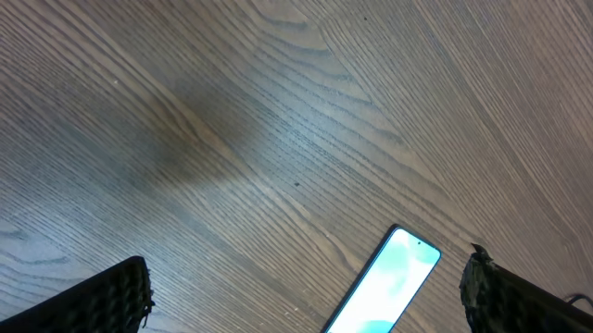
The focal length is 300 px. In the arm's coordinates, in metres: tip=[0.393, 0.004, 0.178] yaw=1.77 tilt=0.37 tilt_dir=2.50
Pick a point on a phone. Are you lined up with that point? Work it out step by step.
Phone: at (400, 265)
Where the gripper would land: (239, 161)
Gap right in the image ~ 0.173 m
Gap up in the image ~ -0.123 m
Image right, in the arm's axes = (cos(yaw), sin(yaw)) = (cos(1.77), sin(1.77)) = (-0.198, 0.980)
Image up, in the arm's axes = (-sin(yaw), cos(yaw)) = (-0.980, -0.198)
Move = gap right * image right + gap up * image up = 0.173 * (-0.198, 0.980) + (-0.123) * (-0.980, -0.198) = (0.086, 0.194) m
Target = tip + move = (0.393, 0.004) + (0.086, 0.194) = (0.479, 0.198) m
Distance to move = sqrt(0.086**2 + 0.194**2) = 0.212 m
Lined up (within 0.02 m)? 0.212 >= 0.02, so no
